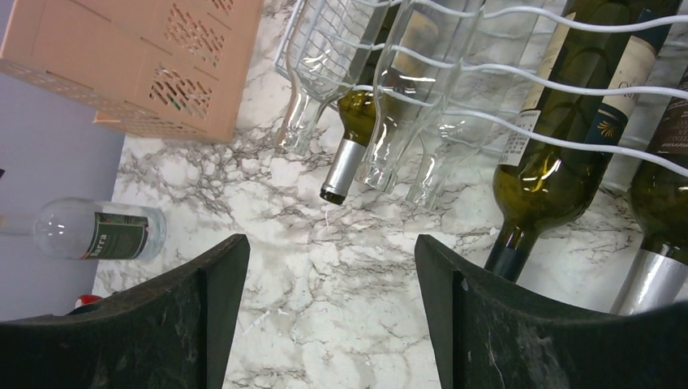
**If I rotate the picture 270 degrees clockwise, is the gripper below or above the wine bottle seen at (658, 192)?
[1] above [2] below**
[2] below

**If the wine bottle seen at (658, 192) slid a bit leftward in the camera's view, would the room between it and the gripper become smaller or larger?
[1] larger [2] smaller**
[2] smaller

